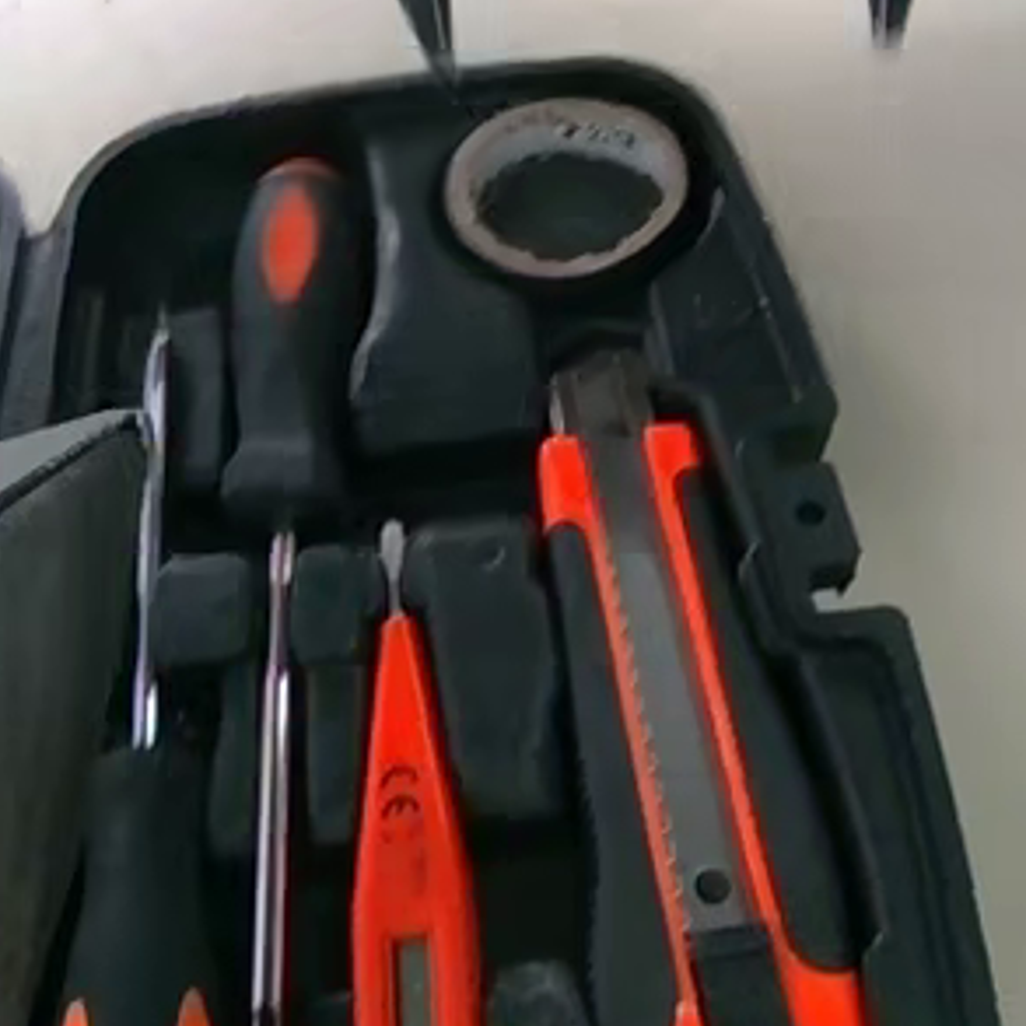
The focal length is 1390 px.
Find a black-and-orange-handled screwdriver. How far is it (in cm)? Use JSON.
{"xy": [418, 1017], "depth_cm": 19.1}
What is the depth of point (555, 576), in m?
0.231
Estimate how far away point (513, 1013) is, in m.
0.192
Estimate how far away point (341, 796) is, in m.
0.214
